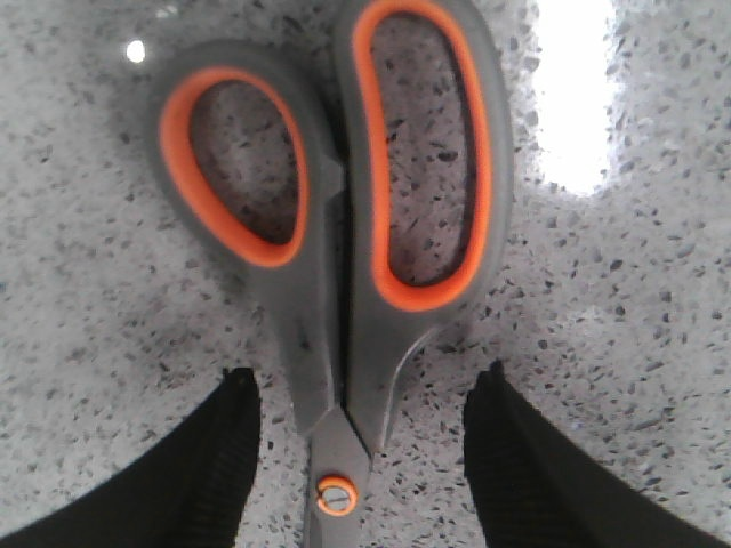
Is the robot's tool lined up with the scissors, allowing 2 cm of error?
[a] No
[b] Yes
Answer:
b
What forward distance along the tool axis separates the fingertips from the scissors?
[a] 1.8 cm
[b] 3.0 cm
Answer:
a
